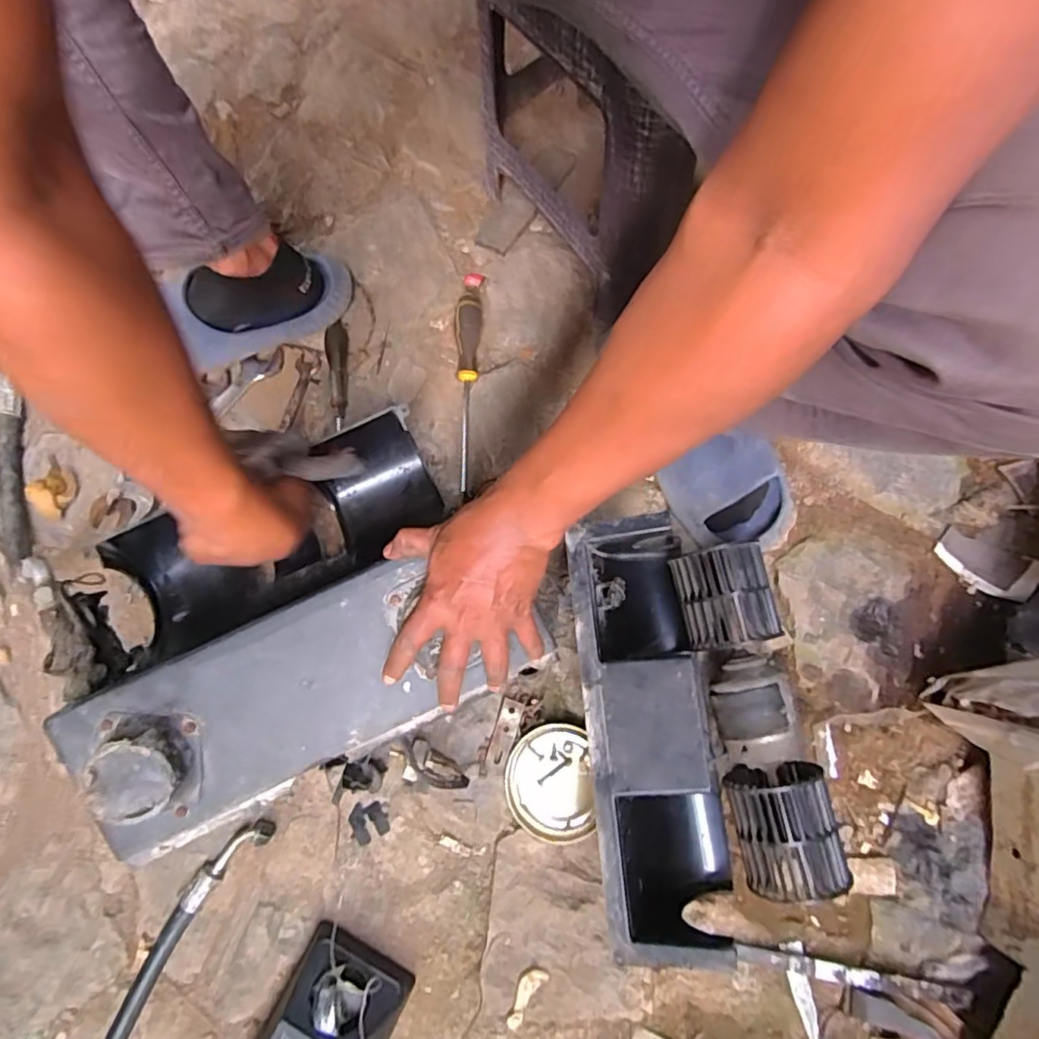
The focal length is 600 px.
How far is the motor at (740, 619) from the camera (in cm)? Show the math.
Edges: (715, 547), (804, 903)
True size ≈ 33.2 cm
Size in pixels = √((804 - 715)² + (903 - 547)²) = 367 px
Depth = focal length × true size / size in pixels = 600 × 33.2 / 367 = 54.3 cm
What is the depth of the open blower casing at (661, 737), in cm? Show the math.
Edges: (626, 517), (676, 966)
True size ≈ 40.2 cm
Size in pixels = √((676 - 626)² + (966 - 517)²) = 452 px
Depth = focal length × true size / size in pixels = 600 × 40.2 / 452 = 53.4 cm
